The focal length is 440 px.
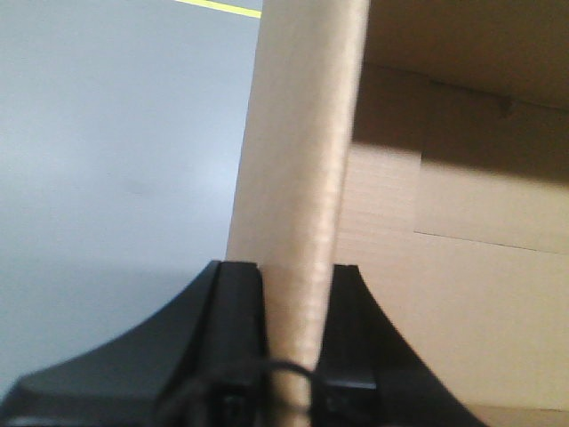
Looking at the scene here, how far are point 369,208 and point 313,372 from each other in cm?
26.8

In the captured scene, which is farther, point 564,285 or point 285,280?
point 564,285

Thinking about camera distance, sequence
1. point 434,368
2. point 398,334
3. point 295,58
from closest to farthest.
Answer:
1. point 398,334
2. point 295,58
3. point 434,368

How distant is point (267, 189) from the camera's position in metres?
0.123

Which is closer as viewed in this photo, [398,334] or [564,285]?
[398,334]

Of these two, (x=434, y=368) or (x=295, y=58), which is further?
(x=434, y=368)

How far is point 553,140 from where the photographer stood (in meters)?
0.398

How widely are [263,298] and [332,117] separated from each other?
1.59 inches

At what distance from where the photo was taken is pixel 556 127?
402 millimetres

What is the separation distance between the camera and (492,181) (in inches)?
14.16

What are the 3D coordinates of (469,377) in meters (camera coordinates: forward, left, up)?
(0.336, -0.149, -0.141)

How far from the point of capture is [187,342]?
75mm

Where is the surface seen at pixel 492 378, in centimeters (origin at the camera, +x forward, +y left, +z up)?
(33.9, -16.7, -14.3)

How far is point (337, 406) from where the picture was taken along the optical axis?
65 millimetres

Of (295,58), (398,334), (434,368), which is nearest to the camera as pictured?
(398,334)

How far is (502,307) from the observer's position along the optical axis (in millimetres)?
346

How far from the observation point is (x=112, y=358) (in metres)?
0.067

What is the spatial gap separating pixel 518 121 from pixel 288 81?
34.2cm

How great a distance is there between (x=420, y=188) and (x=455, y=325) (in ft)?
0.356

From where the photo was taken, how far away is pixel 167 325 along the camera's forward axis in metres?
0.080

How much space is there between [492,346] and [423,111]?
19.2 cm

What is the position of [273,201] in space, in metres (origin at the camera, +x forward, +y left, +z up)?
(0.113, 0.000, -0.002)

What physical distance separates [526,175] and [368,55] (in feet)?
0.567
